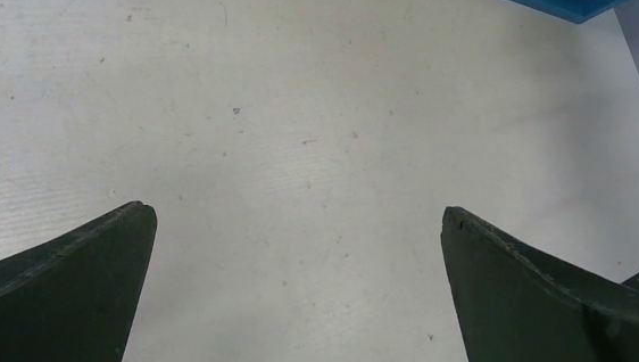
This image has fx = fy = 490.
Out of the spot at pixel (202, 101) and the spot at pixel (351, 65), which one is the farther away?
The spot at pixel (351, 65)
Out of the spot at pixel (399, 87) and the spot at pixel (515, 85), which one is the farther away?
The spot at pixel (515, 85)
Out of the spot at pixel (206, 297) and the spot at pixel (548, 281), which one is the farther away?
The spot at pixel (206, 297)
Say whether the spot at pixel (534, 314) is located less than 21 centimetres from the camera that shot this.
Yes
